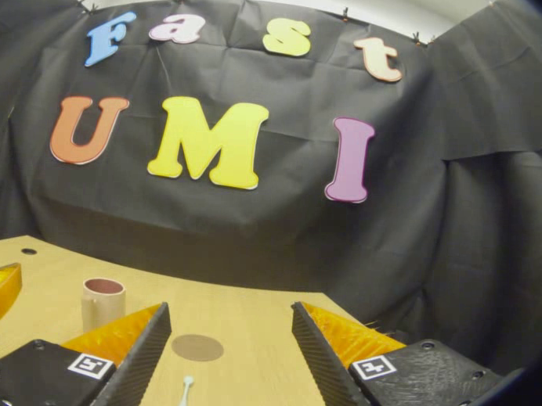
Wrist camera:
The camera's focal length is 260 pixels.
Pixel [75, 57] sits 67.8 cm from the camera.
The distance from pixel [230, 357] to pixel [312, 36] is 120.4 cm.
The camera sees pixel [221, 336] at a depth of 42.1 cm.
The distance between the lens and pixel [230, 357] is 35.5 cm.
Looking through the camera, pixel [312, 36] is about 80.9 cm away.
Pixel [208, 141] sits 74.8 cm from the camera.
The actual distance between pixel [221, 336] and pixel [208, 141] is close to 62.4 cm.
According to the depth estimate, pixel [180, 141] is 73.8 cm from the camera.
